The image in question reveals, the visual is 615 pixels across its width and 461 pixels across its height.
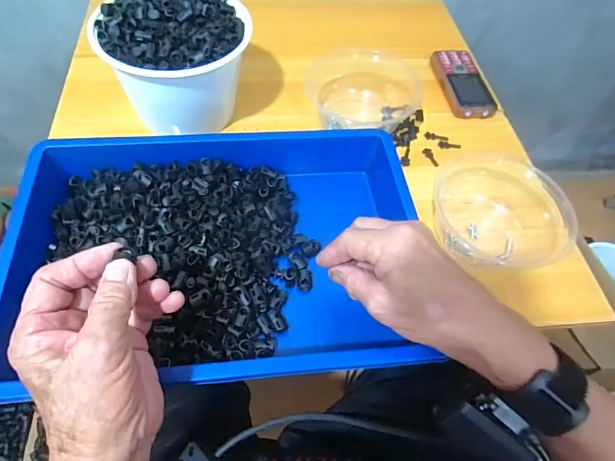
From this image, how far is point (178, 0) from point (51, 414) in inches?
16.51

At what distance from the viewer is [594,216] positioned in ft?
3.96

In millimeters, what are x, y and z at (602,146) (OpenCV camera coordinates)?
(802, -229, 1132)

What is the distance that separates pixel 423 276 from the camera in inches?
10.62

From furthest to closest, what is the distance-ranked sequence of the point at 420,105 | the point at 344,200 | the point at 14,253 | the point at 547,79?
the point at 547,79 → the point at 420,105 → the point at 344,200 → the point at 14,253

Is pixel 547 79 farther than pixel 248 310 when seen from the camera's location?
Yes

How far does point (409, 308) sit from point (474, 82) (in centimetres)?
43.8

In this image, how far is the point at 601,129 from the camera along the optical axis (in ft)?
3.58

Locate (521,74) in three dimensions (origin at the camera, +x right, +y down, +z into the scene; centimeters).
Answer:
(48.3, -35.3, 92.8)

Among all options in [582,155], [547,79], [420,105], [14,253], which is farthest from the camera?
[582,155]

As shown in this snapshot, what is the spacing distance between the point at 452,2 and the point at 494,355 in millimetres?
709

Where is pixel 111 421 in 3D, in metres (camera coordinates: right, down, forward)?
(-0.104, 0.102, 0.204)

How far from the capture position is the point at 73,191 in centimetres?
40.8

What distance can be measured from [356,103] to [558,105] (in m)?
0.78

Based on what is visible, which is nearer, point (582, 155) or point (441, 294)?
point (441, 294)

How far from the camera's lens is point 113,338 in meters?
0.21

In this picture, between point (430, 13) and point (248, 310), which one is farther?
point (430, 13)

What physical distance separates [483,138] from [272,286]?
1.166ft

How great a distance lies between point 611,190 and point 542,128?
34.8cm

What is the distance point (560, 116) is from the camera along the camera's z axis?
105.8cm

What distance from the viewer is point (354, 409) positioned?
462 mm

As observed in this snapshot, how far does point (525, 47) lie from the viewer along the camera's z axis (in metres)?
0.86

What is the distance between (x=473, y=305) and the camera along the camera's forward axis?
0.27 meters
